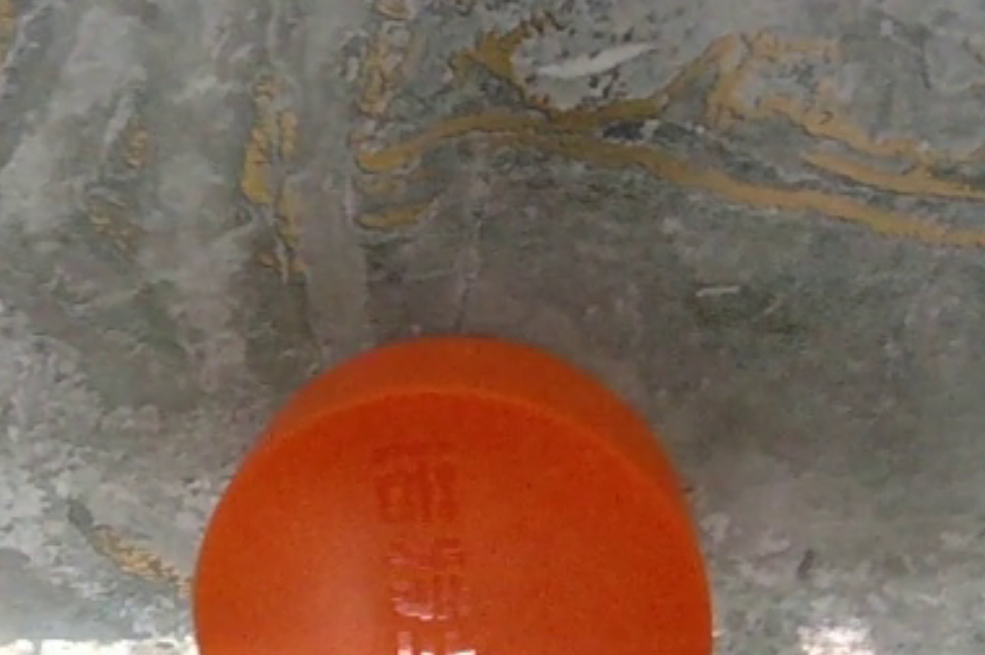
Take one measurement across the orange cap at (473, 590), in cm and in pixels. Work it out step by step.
True size ≈ 5.0 cm
Endpoints: (201, 651), (696, 541)
Size in the image = √((696 - 201)² + (651 - 541)²) = 507 px
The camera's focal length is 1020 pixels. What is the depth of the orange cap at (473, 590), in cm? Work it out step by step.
Distance = focal length · true size / size in the image = 1020 · 5.0 / 507 = 10.1 cm
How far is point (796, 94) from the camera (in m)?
0.097
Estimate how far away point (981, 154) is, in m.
0.096
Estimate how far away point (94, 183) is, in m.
0.109
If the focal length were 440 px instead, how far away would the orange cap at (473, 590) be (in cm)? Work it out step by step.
Distance = focal length · true size / size in the image = 440 · 5.0 / 507 = 4.3 cm
